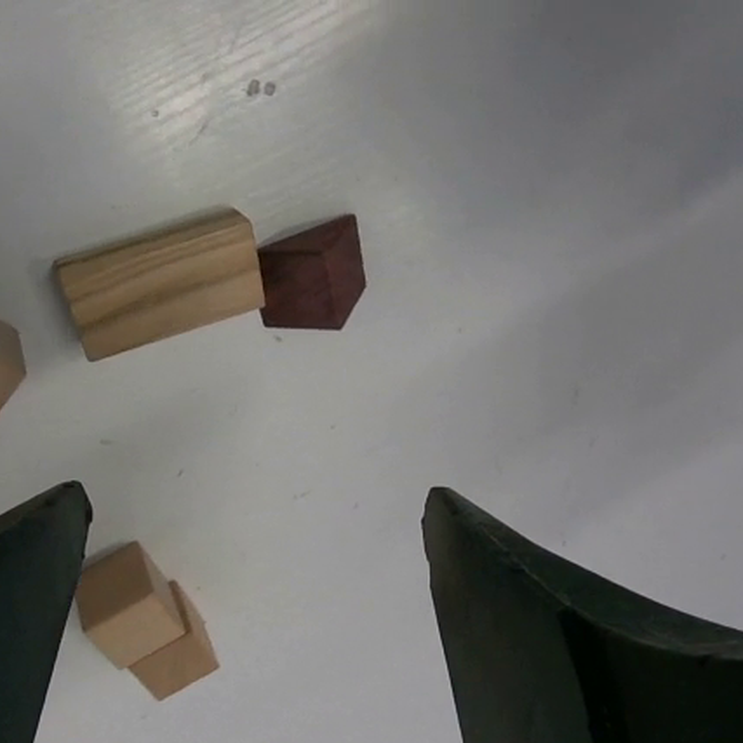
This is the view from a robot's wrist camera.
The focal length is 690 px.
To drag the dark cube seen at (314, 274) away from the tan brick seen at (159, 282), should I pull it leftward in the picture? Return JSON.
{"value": "no"}

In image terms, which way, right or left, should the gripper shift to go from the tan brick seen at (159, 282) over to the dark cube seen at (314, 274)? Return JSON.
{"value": "right"}

